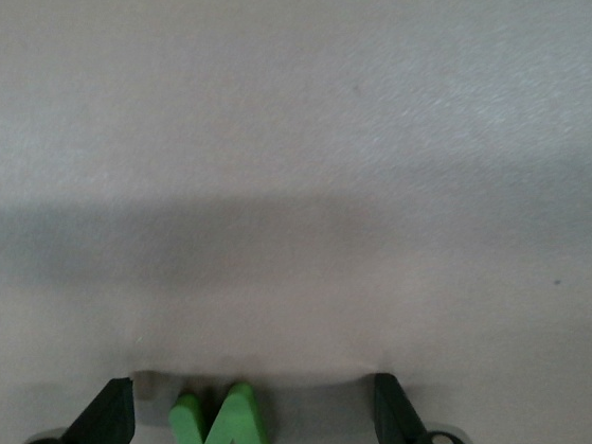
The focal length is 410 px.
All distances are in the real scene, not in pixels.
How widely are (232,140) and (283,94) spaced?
0.022m

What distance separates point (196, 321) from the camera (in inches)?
5.69

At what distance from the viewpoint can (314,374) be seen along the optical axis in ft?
0.476

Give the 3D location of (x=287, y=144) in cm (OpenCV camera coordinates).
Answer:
(-0.3, -2.6, 13.7)

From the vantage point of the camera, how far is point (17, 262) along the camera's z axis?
14.4 centimetres

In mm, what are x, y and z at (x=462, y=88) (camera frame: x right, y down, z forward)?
(53, -43, 134)

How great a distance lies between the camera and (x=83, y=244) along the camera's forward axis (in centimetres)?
14.3

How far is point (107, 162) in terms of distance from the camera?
0.140 metres

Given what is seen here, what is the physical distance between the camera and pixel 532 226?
13.8cm

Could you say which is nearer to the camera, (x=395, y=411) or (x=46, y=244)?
(x=395, y=411)

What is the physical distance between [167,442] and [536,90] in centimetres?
17.8

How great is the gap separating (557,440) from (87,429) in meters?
0.157

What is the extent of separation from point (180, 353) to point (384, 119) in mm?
108

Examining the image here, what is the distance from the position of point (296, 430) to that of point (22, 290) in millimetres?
113

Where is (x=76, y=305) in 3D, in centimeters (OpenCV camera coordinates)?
(-8.0, 3.1, 14.5)

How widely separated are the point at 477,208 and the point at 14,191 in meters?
0.160

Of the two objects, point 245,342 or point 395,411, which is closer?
point 395,411

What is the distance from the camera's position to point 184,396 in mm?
144

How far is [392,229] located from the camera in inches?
5.48

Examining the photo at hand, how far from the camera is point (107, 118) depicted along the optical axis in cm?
13.8

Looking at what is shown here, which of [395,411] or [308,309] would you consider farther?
[308,309]
